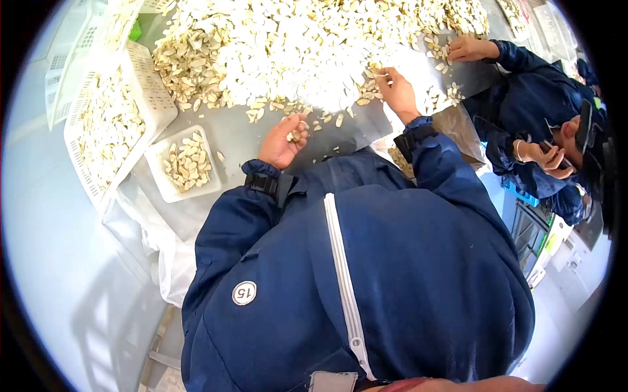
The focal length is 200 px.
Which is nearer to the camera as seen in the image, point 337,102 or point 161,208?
point 337,102

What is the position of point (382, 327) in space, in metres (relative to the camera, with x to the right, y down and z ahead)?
(0.058, 0.108, 0.122)

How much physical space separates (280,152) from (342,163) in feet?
0.42

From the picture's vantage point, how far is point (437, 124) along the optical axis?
80.8 centimetres

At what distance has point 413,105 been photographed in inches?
14.00

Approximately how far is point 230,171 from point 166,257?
0.40 meters

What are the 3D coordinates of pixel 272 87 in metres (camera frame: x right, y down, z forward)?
(-0.090, -0.254, 0.451)

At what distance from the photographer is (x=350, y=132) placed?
0.52m

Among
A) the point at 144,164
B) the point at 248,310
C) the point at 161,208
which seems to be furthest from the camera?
the point at 161,208

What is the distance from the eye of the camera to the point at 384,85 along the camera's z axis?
38.7cm

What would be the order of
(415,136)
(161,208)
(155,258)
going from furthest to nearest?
(155,258), (161,208), (415,136)

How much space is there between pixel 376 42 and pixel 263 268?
1.782ft

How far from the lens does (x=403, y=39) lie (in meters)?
0.38

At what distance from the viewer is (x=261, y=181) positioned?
15.42 inches

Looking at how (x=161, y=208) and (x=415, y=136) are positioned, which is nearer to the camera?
(x=415, y=136)

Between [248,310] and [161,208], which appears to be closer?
[248,310]

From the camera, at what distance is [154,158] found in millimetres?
511

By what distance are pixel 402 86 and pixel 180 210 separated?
0.75 meters

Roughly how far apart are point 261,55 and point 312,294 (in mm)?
450

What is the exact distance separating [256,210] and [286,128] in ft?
0.60

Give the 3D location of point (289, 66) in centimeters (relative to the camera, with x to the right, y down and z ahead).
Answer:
(-4.7, -30.0, 42.6)

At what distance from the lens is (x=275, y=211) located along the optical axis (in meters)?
0.39

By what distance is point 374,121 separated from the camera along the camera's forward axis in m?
0.50
